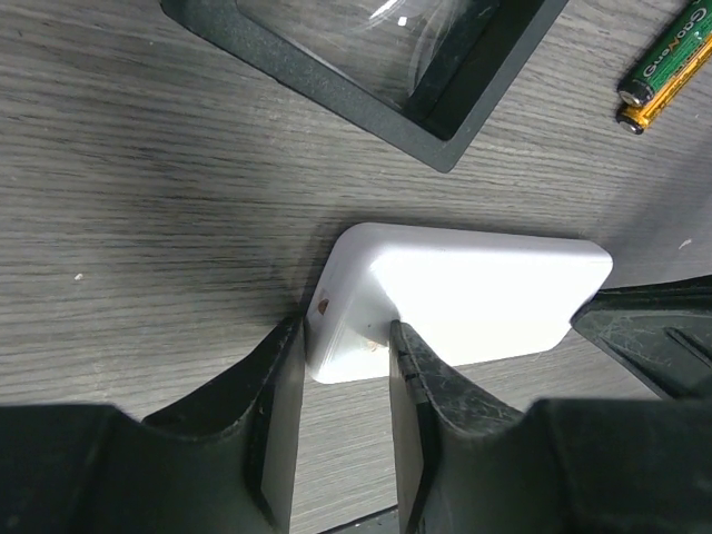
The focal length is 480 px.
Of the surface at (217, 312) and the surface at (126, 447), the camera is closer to the surface at (126, 447).
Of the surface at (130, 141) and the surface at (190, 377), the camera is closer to the surface at (130, 141).
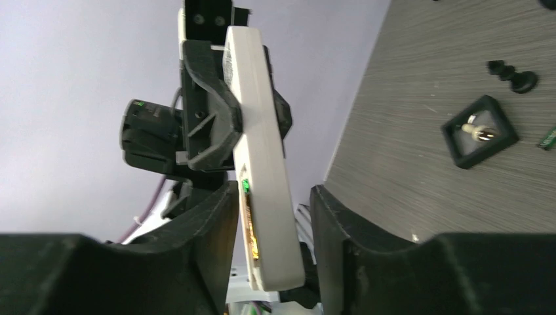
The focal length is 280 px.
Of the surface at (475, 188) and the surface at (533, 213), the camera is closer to the surface at (533, 213).
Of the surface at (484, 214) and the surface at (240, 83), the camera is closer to the surface at (240, 83).
